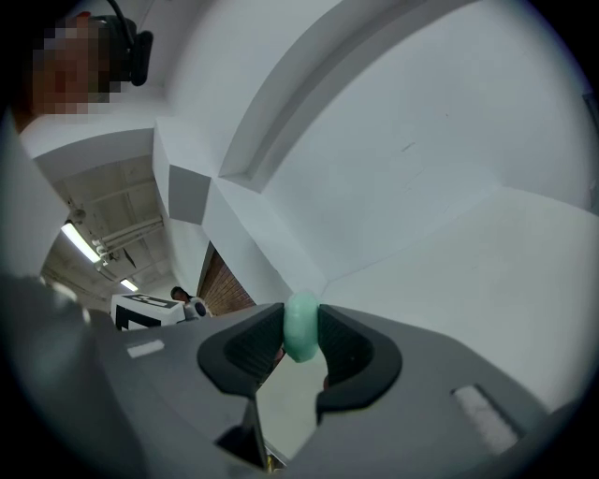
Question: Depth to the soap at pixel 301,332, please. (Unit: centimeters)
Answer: The camera is 9.5 centimeters from the soap at pixel 301,332.

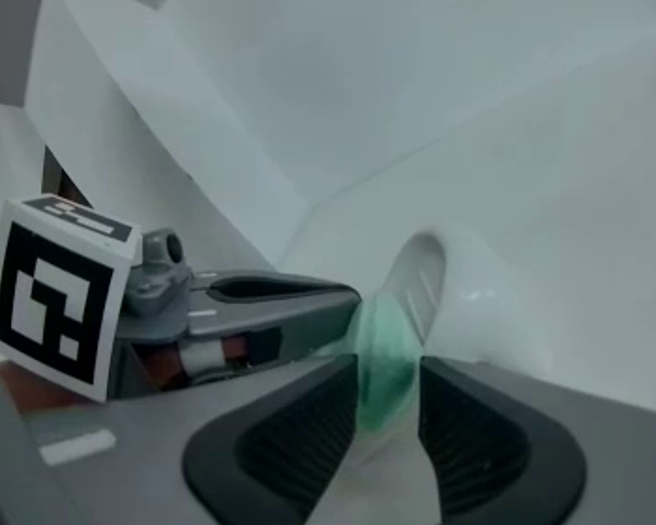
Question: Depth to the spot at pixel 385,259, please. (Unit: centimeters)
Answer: The camera is 30.6 centimeters from the spot at pixel 385,259.

